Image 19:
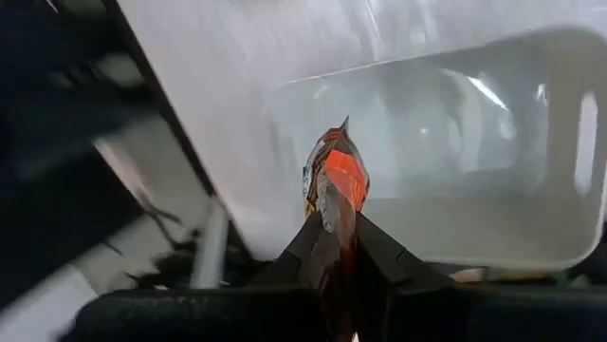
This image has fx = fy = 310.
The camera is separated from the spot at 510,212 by 263 mm.
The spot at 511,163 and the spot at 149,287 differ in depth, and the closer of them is the spot at 511,163.
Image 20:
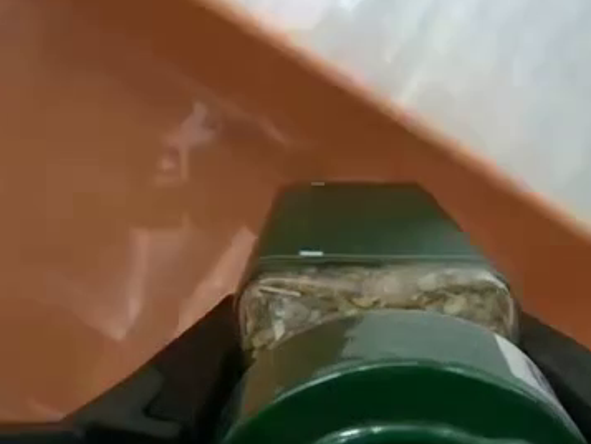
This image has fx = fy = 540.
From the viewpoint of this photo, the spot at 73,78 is 197 mm away.
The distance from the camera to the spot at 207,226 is 212 mm.
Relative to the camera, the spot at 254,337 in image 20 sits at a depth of 78 mm.
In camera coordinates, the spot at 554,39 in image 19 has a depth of 208 mm.
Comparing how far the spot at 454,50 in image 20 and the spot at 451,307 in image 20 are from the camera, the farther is the spot at 454,50 in image 20.
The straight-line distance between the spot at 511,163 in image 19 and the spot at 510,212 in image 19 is 44 mm.
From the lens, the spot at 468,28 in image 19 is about 224 mm away.
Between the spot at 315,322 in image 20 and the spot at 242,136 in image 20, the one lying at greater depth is the spot at 242,136 in image 20.
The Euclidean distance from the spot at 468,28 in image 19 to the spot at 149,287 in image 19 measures 547 mm.
